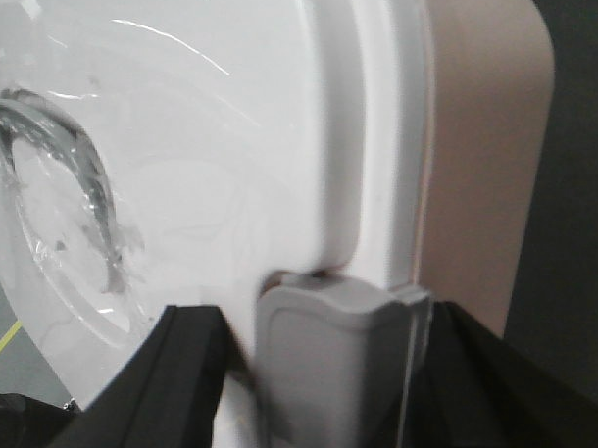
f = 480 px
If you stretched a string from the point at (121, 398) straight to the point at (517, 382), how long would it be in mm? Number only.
61
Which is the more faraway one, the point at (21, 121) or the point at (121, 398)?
point at (21, 121)
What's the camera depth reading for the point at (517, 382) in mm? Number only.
78
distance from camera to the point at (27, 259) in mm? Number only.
227
